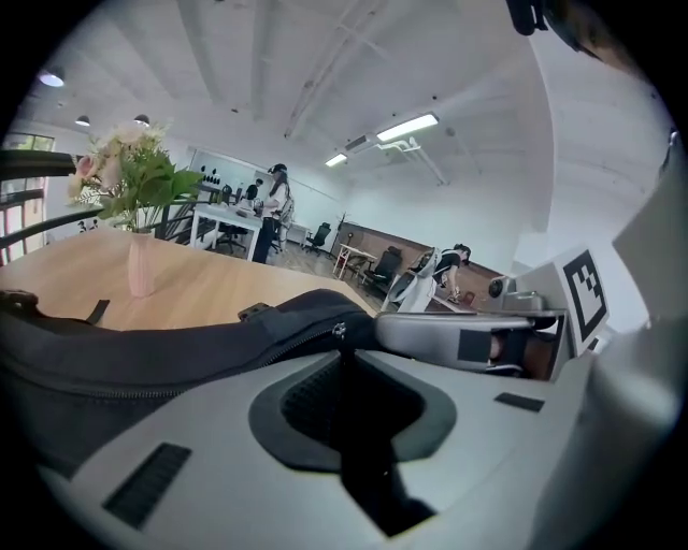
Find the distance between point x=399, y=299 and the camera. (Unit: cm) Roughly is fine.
~197 centimeters
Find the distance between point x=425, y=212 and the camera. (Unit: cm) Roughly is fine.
~310 centimeters
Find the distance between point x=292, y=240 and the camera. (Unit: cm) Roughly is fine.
~532 centimeters
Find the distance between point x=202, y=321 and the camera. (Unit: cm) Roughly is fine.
~24 centimeters
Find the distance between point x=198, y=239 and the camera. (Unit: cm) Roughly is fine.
~215 centimeters
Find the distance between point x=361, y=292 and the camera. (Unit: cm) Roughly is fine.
~337 centimeters
